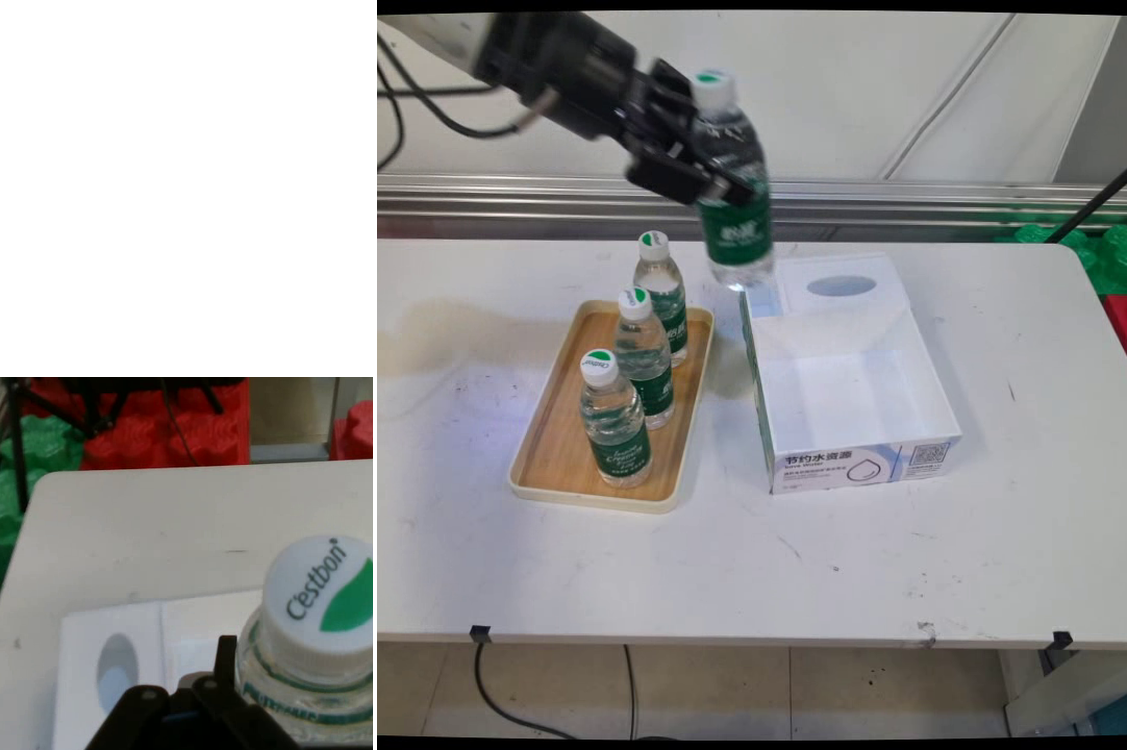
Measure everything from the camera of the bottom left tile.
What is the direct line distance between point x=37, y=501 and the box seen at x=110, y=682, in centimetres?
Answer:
33.5 centimetres.
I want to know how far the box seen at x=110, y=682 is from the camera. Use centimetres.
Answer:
56.0 centimetres.
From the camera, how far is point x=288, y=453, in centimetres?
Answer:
156.9 centimetres.
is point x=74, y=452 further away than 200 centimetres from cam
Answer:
No.
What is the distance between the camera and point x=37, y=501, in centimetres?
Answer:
77.2 centimetres.
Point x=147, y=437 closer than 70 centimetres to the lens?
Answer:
No.
